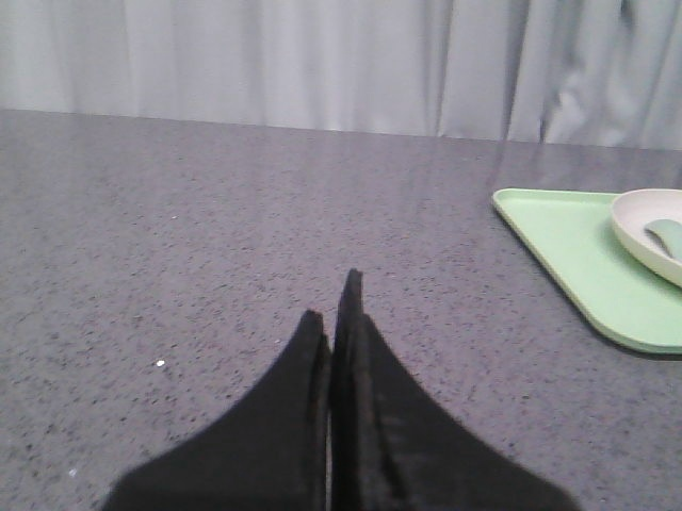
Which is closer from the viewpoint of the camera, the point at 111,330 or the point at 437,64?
the point at 111,330

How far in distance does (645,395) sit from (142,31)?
2.279 ft

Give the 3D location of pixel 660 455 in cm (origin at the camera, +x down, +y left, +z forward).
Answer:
(11.9, -16.9, 28.0)

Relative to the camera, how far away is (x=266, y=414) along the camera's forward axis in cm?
7.5

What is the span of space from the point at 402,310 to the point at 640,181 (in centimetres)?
47.2

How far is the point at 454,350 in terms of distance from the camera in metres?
0.34

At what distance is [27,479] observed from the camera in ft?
0.78

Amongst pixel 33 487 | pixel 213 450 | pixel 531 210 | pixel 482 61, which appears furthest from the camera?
pixel 482 61

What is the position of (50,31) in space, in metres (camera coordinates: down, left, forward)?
(-0.263, 0.382, 0.691)

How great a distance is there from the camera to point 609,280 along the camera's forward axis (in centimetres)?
43.6

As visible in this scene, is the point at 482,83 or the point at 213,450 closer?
the point at 213,450

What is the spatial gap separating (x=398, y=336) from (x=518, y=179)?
1.231 feet

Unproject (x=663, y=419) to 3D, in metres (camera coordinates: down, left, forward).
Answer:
(0.108, -0.185, 0.303)

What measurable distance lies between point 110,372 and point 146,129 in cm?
47.8

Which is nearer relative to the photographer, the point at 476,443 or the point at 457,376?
the point at 476,443

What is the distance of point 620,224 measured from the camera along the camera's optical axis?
0.47 metres

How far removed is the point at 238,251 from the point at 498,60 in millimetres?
506

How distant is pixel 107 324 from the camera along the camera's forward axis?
34.0cm

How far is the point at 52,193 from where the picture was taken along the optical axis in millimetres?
505

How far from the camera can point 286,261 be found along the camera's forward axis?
1.401ft

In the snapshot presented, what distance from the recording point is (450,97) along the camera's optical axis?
0.76 metres

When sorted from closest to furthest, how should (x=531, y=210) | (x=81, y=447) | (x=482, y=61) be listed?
1. (x=81, y=447)
2. (x=531, y=210)
3. (x=482, y=61)

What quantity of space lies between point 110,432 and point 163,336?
0.08m
